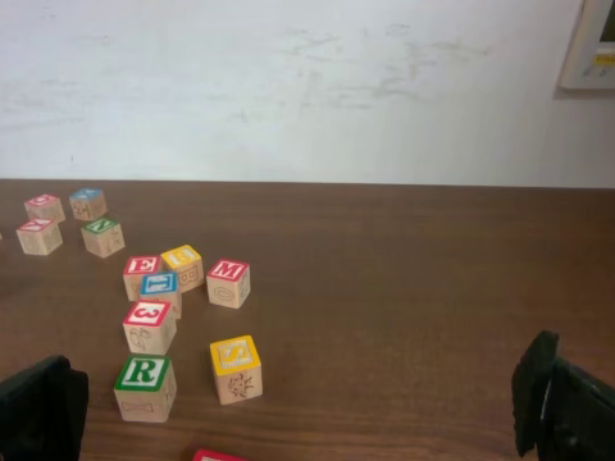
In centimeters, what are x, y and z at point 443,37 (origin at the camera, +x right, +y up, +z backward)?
(16.9, 24.1, -52.9)

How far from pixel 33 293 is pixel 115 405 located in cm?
17.7

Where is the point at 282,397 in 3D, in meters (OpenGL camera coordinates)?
(-0.018, -0.118, -0.293)

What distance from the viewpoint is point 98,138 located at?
0.594m

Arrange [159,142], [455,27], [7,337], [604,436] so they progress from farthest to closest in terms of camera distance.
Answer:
[159,142]
[455,27]
[7,337]
[604,436]

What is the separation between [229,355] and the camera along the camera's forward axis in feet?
0.934

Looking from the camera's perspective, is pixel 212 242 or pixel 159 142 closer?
pixel 212 242

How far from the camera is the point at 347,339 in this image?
0.345 metres

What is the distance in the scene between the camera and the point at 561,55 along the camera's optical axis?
53.8cm

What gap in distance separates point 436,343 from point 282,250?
18.9cm

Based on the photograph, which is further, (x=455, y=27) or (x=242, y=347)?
(x=455, y=27)

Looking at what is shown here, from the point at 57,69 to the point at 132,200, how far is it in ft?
0.678

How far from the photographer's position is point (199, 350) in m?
0.328

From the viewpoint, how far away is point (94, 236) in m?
0.429

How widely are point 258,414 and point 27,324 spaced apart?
8.88 inches

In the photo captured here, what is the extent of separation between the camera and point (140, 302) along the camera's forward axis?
0.329m

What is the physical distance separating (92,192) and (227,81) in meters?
0.229

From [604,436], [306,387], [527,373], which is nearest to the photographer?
[604,436]

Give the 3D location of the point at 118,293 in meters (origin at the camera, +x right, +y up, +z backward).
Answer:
(-0.182, -0.061, -0.386)

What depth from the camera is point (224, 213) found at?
0.535 m

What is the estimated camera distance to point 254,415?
0.279 meters

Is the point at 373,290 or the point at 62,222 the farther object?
the point at 62,222

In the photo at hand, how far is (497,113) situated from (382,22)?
19.9cm
